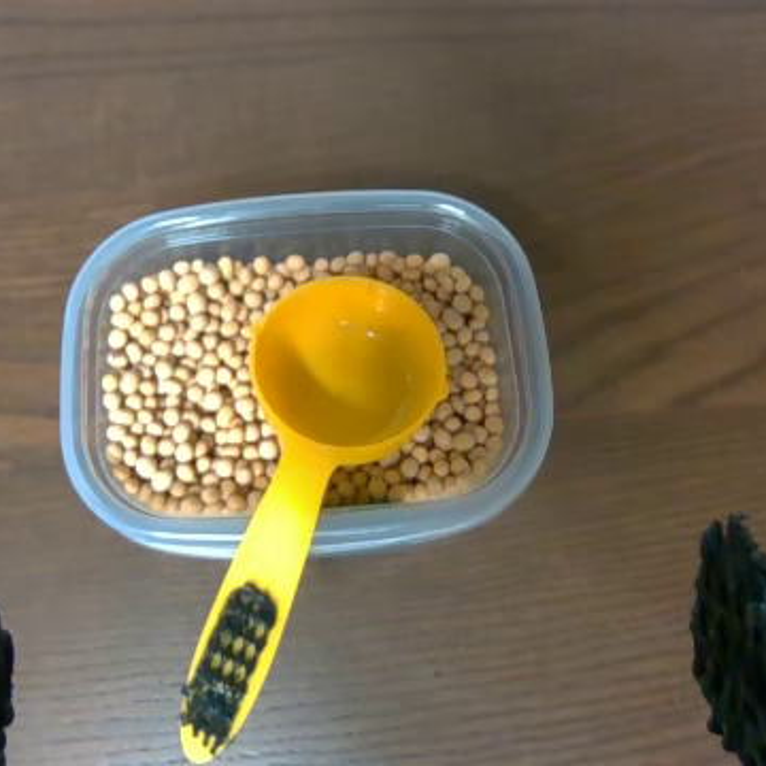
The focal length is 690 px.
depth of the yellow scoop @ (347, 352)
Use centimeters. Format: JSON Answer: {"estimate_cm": 24.4}
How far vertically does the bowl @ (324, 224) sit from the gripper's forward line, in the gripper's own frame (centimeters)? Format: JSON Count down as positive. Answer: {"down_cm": -1.9}
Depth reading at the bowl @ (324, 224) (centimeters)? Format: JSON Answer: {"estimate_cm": 24.5}
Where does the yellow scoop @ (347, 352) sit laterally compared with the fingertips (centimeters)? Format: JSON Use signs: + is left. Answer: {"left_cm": -0.7}
